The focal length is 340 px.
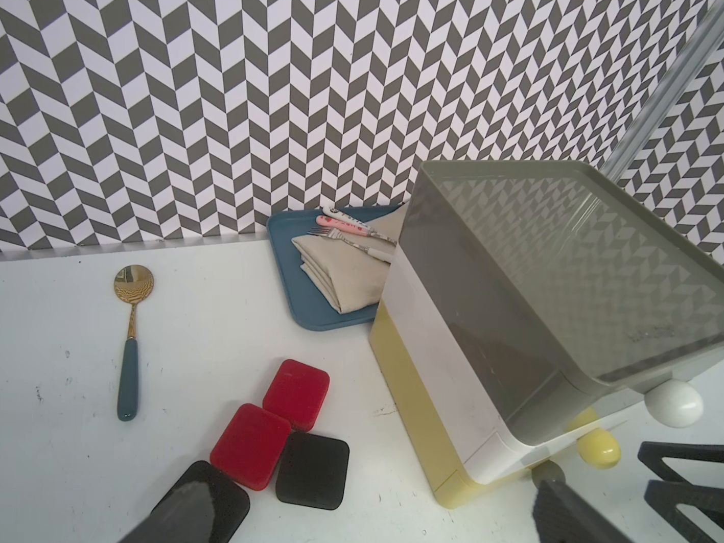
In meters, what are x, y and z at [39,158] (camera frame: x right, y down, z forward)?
(-0.355, -0.115, 0.373)

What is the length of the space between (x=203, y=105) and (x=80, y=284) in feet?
0.817

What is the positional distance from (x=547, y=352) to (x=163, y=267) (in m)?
0.445

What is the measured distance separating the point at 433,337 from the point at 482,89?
41.4 centimetres

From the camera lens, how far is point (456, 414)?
0.268 meters

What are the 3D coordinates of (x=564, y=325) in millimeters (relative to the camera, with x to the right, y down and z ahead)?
(117, 30, 202)

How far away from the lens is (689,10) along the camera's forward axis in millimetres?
588

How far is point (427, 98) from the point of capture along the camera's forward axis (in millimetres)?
512

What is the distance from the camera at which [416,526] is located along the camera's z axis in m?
0.301

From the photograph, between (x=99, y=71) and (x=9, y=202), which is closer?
(x=99, y=71)

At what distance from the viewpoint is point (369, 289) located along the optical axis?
0.451 metres

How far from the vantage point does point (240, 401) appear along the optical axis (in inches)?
13.61

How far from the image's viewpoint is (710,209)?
64.8 cm

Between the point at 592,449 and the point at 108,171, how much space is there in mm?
559

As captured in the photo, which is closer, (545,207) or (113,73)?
(545,207)

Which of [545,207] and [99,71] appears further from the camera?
[99,71]

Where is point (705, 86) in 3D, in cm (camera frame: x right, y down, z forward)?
(60.2, -30.7, 64.2)

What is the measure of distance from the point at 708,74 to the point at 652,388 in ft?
2.314

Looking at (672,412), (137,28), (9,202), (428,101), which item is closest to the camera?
(672,412)

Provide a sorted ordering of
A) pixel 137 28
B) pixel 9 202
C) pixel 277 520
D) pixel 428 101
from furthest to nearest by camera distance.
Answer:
pixel 428 101 > pixel 9 202 > pixel 137 28 > pixel 277 520

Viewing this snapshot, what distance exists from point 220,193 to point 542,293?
419 mm

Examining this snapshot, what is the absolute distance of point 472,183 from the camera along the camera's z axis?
29.5 cm

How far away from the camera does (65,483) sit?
270 millimetres
